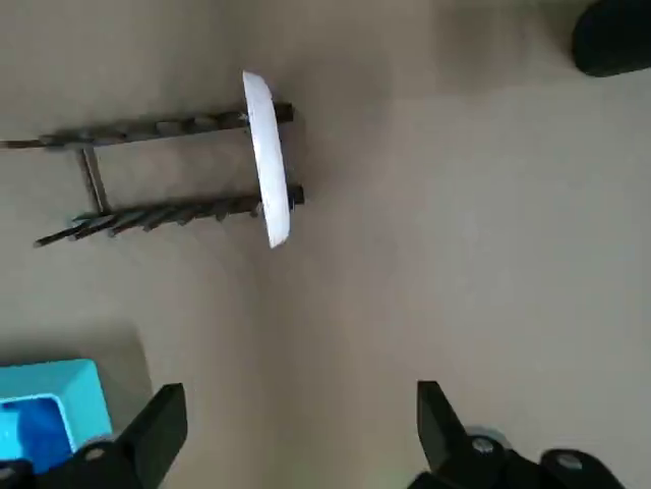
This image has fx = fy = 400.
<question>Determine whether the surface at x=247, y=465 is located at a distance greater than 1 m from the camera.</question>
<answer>Nope</answer>
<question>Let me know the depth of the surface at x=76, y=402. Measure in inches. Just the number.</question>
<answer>20.1</answer>
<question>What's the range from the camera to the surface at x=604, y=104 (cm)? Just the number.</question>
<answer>53.3</answer>
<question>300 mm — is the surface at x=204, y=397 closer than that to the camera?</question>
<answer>Nope</answer>
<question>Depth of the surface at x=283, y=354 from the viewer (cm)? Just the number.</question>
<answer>59.4</answer>
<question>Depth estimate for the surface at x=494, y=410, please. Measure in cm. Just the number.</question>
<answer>65.0</answer>
